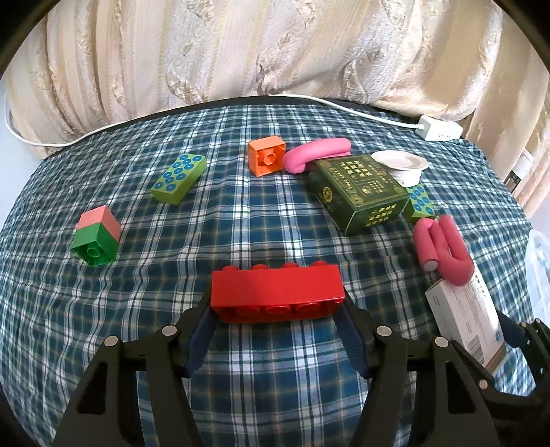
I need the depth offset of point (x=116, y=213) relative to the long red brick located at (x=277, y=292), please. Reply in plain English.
Seen from the camera, point (x=116, y=213) lies further off than the long red brick located at (x=277, y=292) by about 8 cm.
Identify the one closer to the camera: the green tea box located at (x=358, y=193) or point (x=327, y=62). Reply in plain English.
In this photo, of the green tea box located at (x=358, y=193) and point (x=327, y=62), the one closer to the camera is the green tea box located at (x=358, y=193).
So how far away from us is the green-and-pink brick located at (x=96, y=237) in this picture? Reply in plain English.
The camera is separated from the green-and-pink brick located at (x=96, y=237) by 12 cm.
